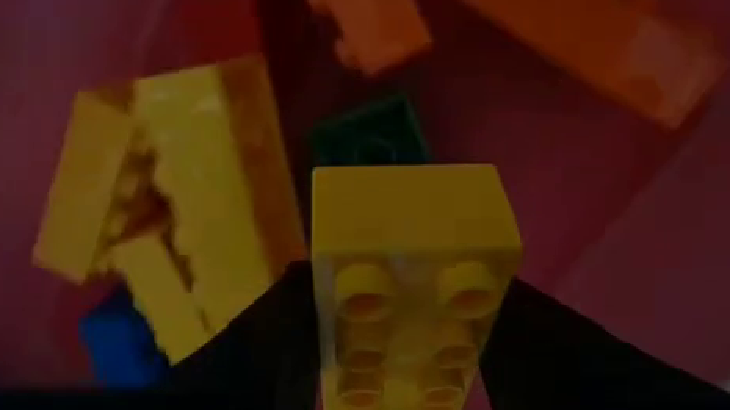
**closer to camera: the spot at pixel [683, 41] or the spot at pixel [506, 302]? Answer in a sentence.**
The spot at pixel [683, 41] and the spot at pixel [506, 302] differ in depth, and the closer of them is the spot at pixel [506, 302].

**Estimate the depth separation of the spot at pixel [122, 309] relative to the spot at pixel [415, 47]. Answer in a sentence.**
The difference in camera distance, the spot at pixel [122, 309] minus the spot at pixel [415, 47], is 49 mm.

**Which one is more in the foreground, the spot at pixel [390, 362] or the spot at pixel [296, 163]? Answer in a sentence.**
Of the spot at pixel [390, 362] and the spot at pixel [296, 163], the shallower in depth is the spot at pixel [390, 362].

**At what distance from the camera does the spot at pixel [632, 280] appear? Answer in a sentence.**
The depth at the spot at pixel [632, 280] is 178 mm.

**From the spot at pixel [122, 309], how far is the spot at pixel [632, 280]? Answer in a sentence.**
The actual distance between the spot at pixel [122, 309] and the spot at pixel [632, 280] is close to 179 mm.

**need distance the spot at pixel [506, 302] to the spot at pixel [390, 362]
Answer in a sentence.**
The spot at pixel [390, 362] lies at a distance from the spot at pixel [506, 302] of about 26 mm.

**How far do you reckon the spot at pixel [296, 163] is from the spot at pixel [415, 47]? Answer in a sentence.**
A string stretched from the spot at pixel [296, 163] to the spot at pixel [415, 47] would measure 65 mm.

